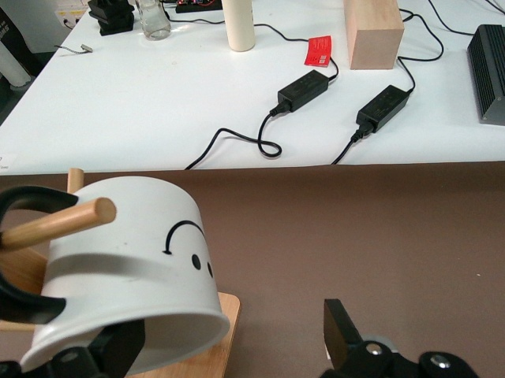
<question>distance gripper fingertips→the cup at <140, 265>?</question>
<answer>0.058 m</answer>
